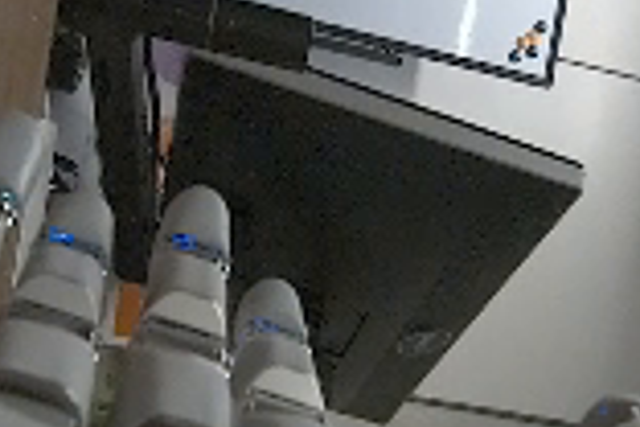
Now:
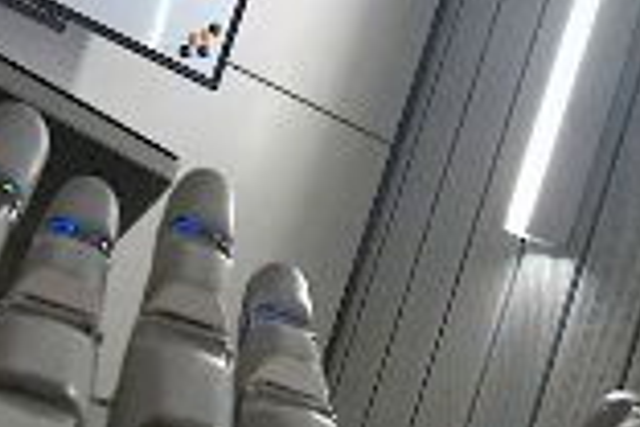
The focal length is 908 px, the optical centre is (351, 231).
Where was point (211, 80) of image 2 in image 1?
[543, 78]
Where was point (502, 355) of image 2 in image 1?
out of view
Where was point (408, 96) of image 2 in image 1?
out of view
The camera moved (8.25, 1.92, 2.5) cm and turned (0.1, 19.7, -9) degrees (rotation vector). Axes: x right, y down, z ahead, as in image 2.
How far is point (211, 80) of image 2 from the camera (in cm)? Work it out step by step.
Match in image 1: (543, 78)
Lens distortion: small, but non-square pixels can throw off triangulation
Depth ≈ 210.9 cm
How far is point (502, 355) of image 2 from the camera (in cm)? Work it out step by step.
Match in image 1: out of view, so can't triangulate
Depth ≈ 203.1 cm
